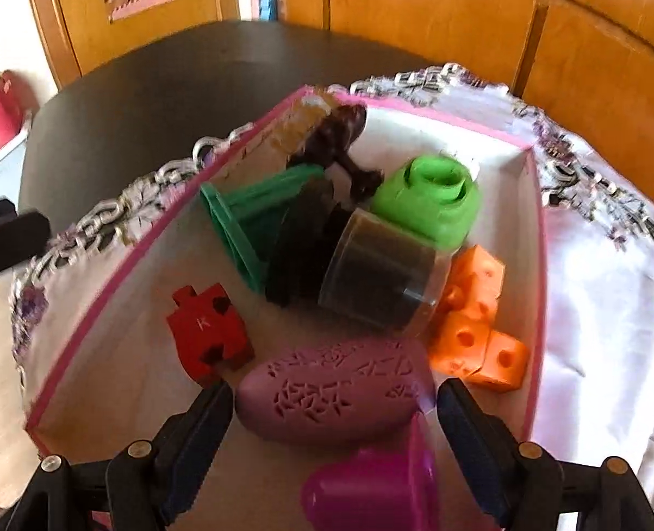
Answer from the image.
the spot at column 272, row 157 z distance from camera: 232 millimetres
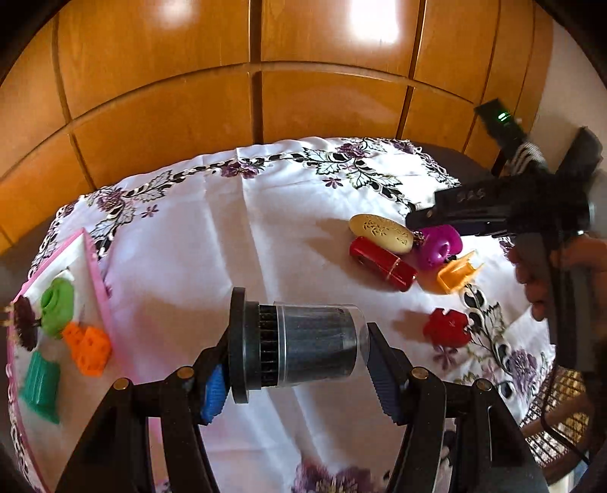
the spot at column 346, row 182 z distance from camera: 330 millimetres
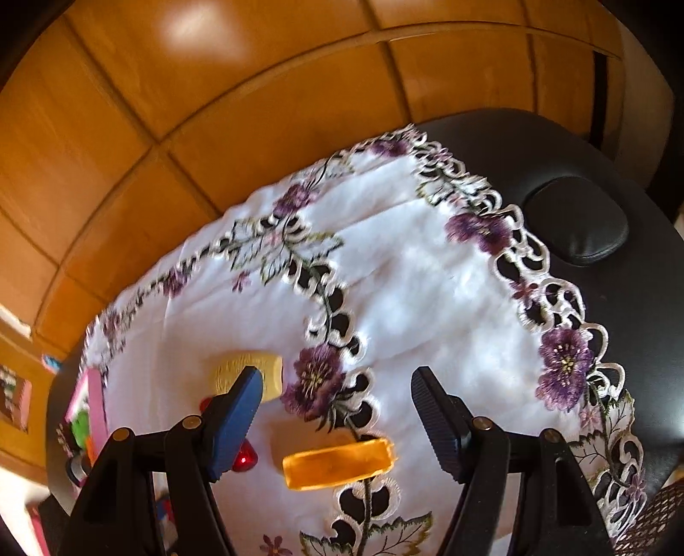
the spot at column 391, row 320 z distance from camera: 198 millimetres
